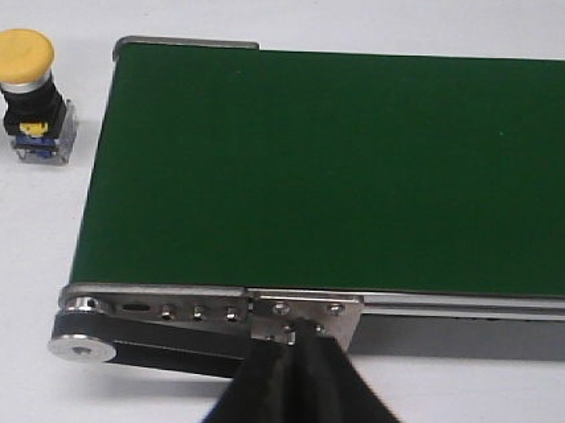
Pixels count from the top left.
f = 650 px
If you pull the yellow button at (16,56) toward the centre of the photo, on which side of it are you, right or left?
Right
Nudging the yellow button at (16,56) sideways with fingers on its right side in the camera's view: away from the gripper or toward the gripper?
Away from the gripper
